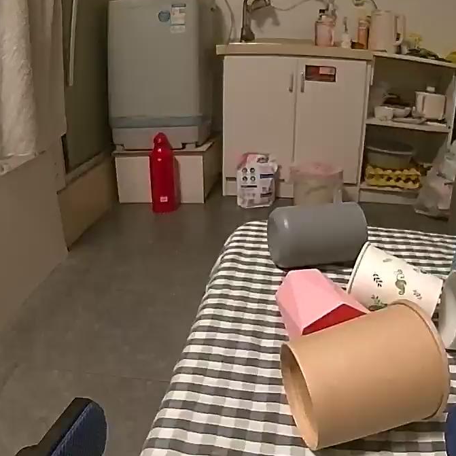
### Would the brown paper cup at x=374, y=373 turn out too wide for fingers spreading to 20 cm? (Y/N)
N.

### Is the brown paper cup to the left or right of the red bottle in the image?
Right.

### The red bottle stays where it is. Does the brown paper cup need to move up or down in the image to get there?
Up.

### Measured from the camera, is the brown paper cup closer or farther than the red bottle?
Closer.

